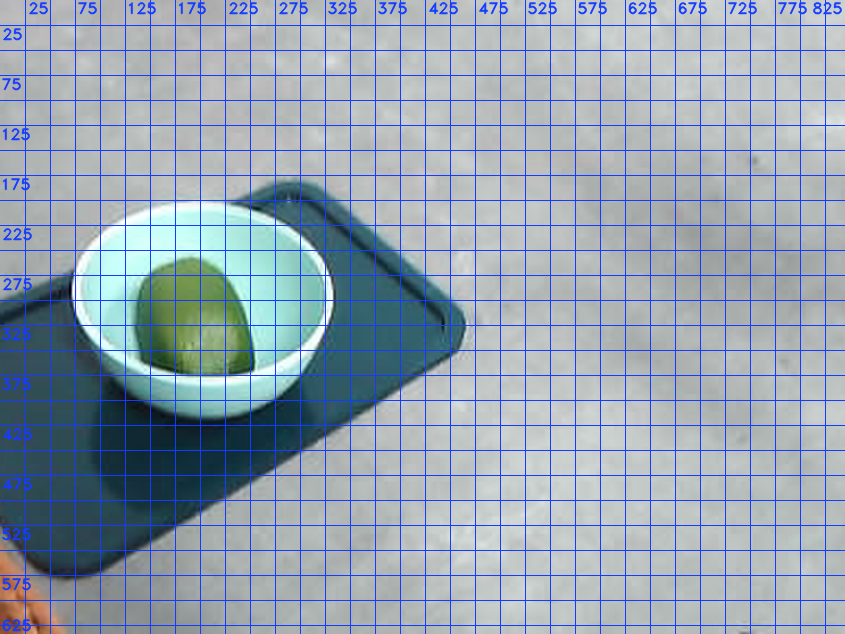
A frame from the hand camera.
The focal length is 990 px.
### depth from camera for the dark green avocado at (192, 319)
46.6 centimeters.

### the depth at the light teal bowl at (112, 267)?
49.1 centimeters.

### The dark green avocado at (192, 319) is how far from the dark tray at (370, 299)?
12.8 centimeters.

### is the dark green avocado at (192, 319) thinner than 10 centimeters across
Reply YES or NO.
YES.

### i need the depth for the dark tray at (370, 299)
56.1 centimeters.

